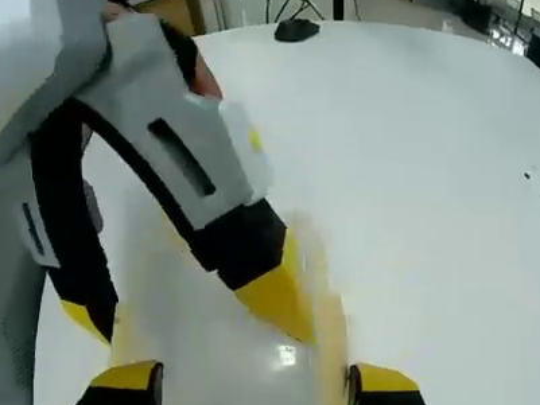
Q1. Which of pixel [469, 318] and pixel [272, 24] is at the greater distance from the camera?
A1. pixel [272, 24]

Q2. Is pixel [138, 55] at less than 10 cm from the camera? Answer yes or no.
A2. yes

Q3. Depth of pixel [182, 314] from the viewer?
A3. about 20.1 cm

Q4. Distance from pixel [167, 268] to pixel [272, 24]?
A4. about 55.9 cm

